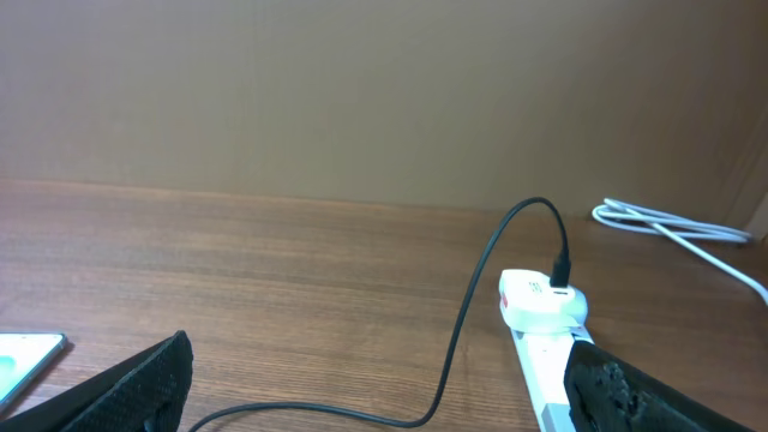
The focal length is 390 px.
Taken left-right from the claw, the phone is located 28.8 centimeters left.
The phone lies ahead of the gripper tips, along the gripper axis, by 16.8 centimeters.
